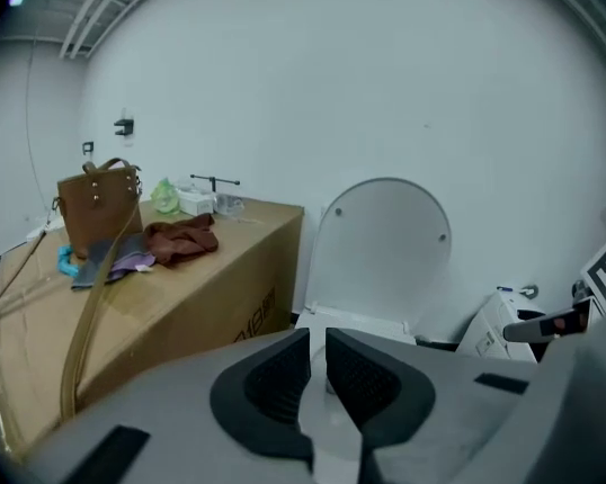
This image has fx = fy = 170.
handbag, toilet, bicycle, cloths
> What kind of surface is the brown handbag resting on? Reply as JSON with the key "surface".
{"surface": "large cardboard box"}
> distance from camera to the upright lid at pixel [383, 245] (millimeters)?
About 398mm
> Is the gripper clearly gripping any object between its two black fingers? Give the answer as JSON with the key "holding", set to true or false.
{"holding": false}
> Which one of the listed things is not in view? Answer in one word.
Bicycle
